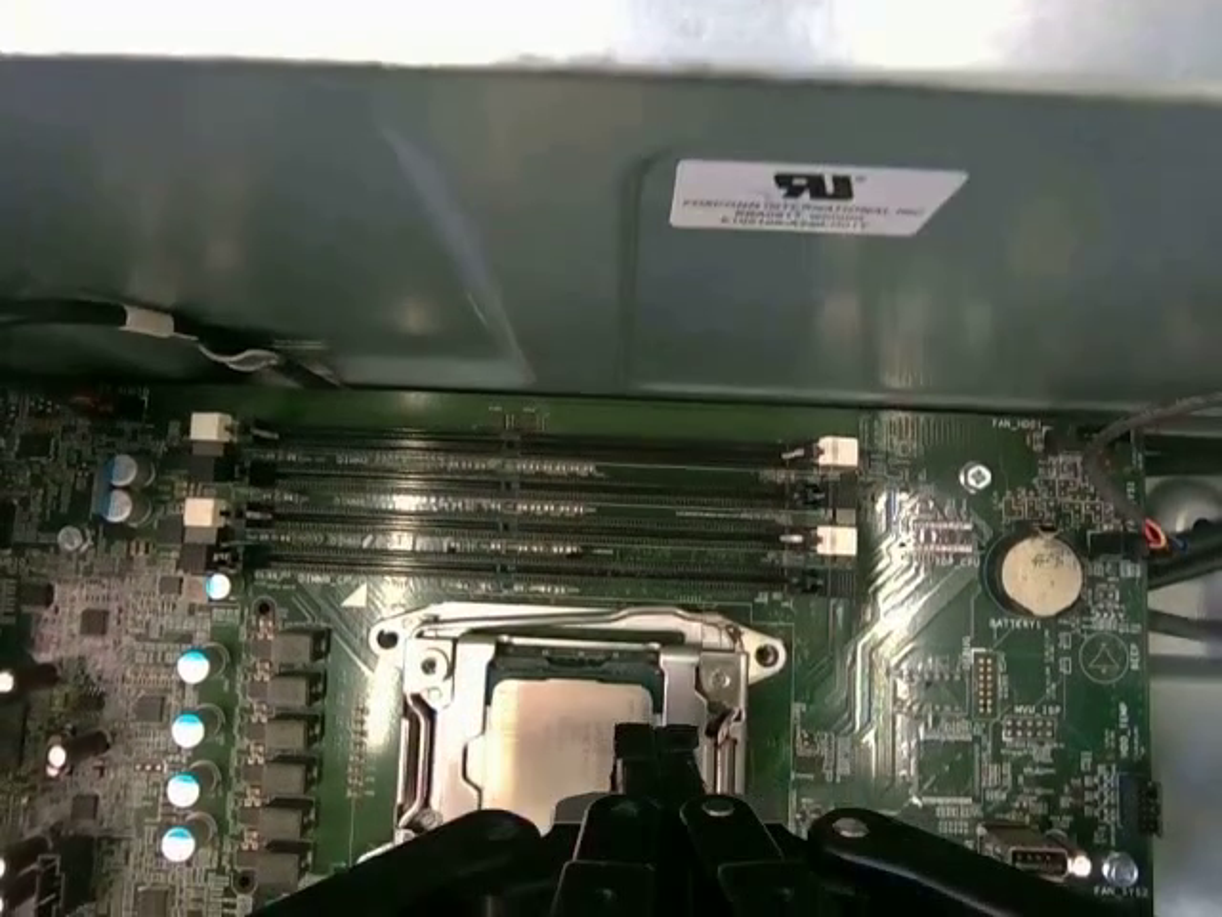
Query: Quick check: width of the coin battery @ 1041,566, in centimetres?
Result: 2.1 cm
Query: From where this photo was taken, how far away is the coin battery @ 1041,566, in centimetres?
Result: 18.3 cm
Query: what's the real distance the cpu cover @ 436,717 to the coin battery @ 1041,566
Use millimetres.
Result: 151 mm
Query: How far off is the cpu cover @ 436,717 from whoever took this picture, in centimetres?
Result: 18.2 cm
